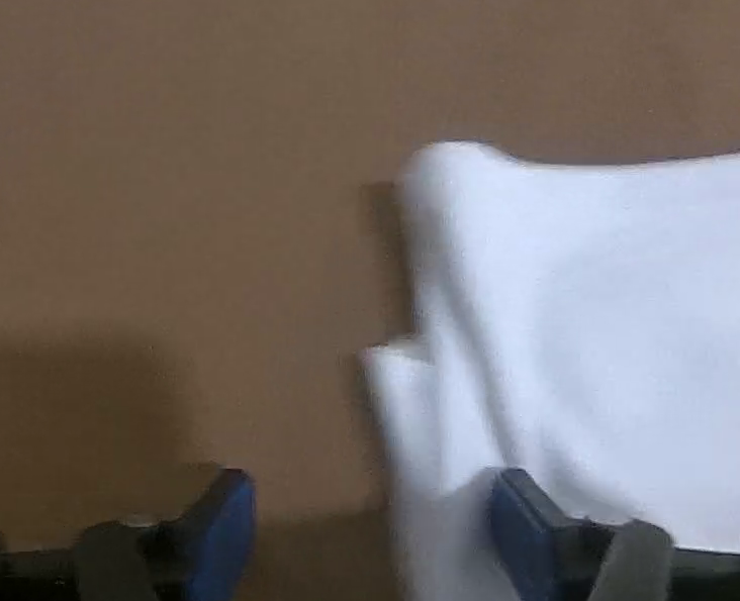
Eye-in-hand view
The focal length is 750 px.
Estimate the distance that separates the spot at pixel column 123, row 256 and the spot at pixel column 374, row 446. Measure in millimetres. Answer in a sentence. The vector from the spot at pixel column 123, row 256 to the spot at pixel column 374, row 446 has a length of 106 mm.
Estimate the distance that separates the spot at pixel column 176, row 240 and the spot at pixel column 320, row 411. Measure in millimetres. Answer in a sentence. The vector from the spot at pixel column 176, row 240 to the spot at pixel column 320, row 411 has a length of 82 mm.
Estimate the distance that separates the spot at pixel column 299, row 69 and the spot at pixel column 699, row 382. Measure in millimetres. Answer in a sentence. The vector from the spot at pixel column 299, row 69 to the spot at pixel column 699, row 382 has a length of 195 mm.
What's the depth to the spot at pixel column 299, row 69? Measure in millimetres. Answer in a sentence. The camera is separated from the spot at pixel column 299, row 69 by 288 mm.
Depth check: which is nearer the camera, the spot at pixel column 38, row 483 or the spot at pixel column 176, row 240? Answer in a sentence. Of the spot at pixel column 38, row 483 and the spot at pixel column 176, row 240, the shallower in depth is the spot at pixel column 38, row 483.
What's the additional depth of the spot at pixel column 123, row 256 compared with the spot at pixel column 374, row 446? Measure in millimetres. Answer in a sentence. The difference in camera distance, the spot at pixel column 123, row 256 minus the spot at pixel column 374, row 446, is 54 mm.
Is the spot at pixel column 320, row 411 at less than 100 mm from the camera? No
If I'm looking through this camera, how far away is the spot at pixel column 699, row 382? Measure in millimetres. Answer in a sentence. From where the picture was taken, the spot at pixel column 699, row 382 is about 163 mm away.
